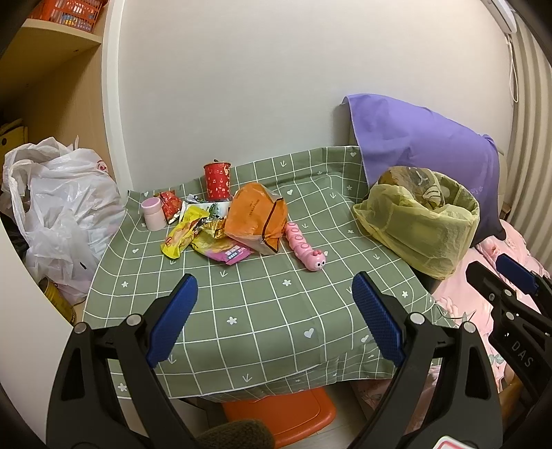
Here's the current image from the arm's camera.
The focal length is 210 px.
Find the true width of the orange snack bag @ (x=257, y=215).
11.7cm.
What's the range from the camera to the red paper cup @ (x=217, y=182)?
46.0cm.
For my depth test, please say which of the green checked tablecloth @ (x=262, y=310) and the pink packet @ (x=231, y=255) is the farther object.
The pink packet.
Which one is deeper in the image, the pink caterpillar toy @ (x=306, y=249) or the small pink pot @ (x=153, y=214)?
The small pink pot.
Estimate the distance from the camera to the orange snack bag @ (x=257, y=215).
39.2cm.
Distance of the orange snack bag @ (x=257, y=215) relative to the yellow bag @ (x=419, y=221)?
30.2cm.
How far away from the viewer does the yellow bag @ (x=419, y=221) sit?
31.5cm.
